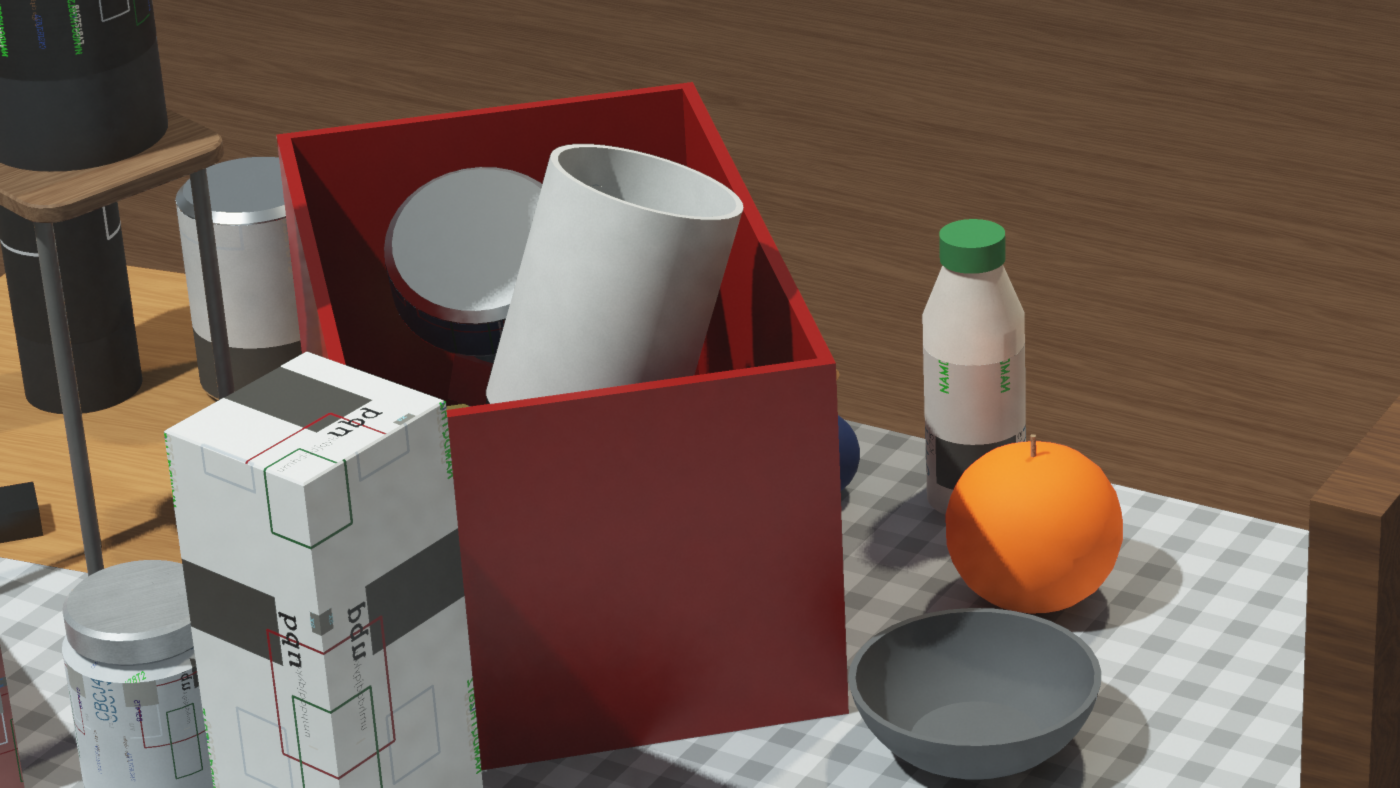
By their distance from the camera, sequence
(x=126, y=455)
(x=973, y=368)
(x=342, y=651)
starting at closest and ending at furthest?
(x=342, y=651)
(x=973, y=368)
(x=126, y=455)

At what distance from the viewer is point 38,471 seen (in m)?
1.75

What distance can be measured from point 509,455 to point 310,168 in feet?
0.98

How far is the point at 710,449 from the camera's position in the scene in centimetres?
144.6

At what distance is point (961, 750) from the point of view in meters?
1.43

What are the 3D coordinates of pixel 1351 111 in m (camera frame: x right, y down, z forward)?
(0.663, -0.287, 3.609)

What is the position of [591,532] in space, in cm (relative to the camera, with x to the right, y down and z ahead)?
(-4.4, 5.7, 145.3)

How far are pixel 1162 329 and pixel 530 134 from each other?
63.10 inches

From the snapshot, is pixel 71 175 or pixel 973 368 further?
pixel 973 368

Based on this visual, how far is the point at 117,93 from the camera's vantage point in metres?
1.43

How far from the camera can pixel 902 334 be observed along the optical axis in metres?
3.23

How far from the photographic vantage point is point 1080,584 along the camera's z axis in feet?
5.10

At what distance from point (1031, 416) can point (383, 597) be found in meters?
1.79

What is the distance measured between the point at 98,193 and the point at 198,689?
0.664 ft

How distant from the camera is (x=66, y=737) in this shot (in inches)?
60.43

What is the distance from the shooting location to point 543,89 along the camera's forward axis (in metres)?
3.76

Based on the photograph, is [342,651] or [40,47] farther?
[40,47]
